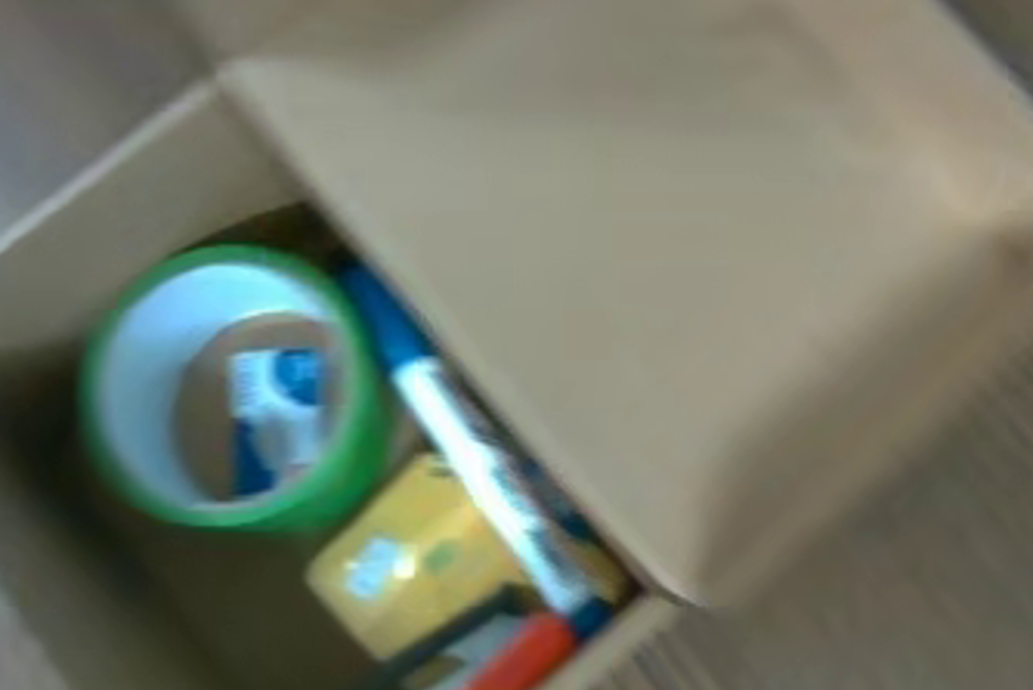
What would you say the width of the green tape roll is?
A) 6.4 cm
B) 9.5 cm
B
